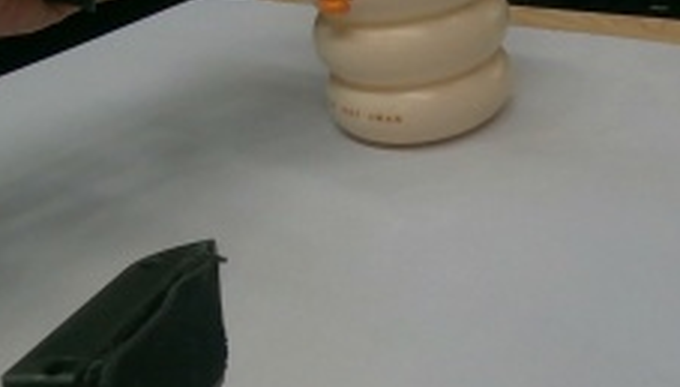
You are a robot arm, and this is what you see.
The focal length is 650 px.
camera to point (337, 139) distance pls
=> I'd say 36.9 centimeters.
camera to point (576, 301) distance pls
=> I'd say 22.2 centimeters.
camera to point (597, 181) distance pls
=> I'd say 28.2 centimeters.
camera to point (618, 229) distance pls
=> I'd say 25.1 centimeters.
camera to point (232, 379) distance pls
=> I'd say 22.7 centimeters.
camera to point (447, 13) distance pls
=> I'd say 30.7 centimeters.
